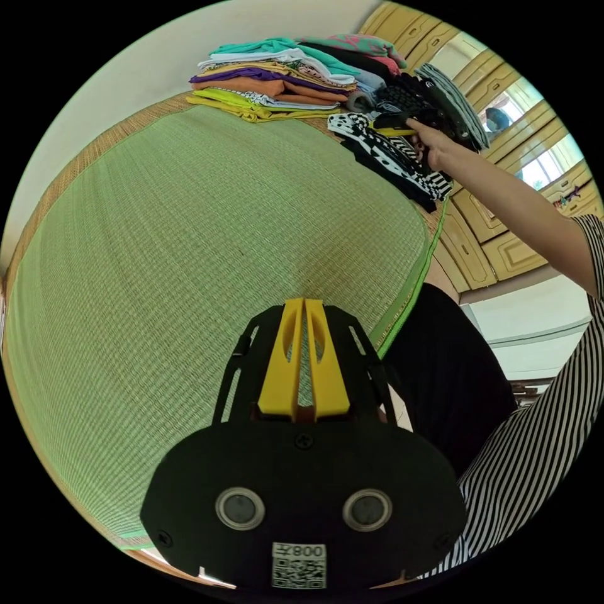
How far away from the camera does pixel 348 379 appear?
72 mm

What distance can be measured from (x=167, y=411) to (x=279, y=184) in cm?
35.7

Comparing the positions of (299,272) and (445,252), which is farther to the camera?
(445,252)

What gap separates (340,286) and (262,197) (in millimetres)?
179

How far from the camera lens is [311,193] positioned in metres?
0.262

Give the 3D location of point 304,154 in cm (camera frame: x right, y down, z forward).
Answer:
(0.1, -32.8, 29.4)

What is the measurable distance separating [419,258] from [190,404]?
0.431 meters

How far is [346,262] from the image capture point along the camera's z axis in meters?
0.246

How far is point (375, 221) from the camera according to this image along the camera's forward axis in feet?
0.941

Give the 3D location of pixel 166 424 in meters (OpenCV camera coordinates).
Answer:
(-0.156, 0.131, 0.135)

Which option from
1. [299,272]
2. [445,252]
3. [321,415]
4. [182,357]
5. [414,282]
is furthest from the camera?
[445,252]

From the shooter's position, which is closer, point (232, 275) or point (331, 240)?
point (232, 275)

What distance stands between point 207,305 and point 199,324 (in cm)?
2.4

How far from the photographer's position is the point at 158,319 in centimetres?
16.0

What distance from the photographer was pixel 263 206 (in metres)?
0.231

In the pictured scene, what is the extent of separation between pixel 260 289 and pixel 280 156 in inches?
11.15

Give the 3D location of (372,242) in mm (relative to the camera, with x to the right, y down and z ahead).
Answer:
(113, -109, 270)

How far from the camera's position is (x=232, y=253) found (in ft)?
0.665

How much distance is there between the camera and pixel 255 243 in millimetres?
214

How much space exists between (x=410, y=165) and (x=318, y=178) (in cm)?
29.2

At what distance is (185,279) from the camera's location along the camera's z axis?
17.9cm

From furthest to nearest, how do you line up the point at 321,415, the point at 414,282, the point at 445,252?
the point at 445,252
the point at 414,282
the point at 321,415

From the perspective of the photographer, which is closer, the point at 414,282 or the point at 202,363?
the point at 202,363
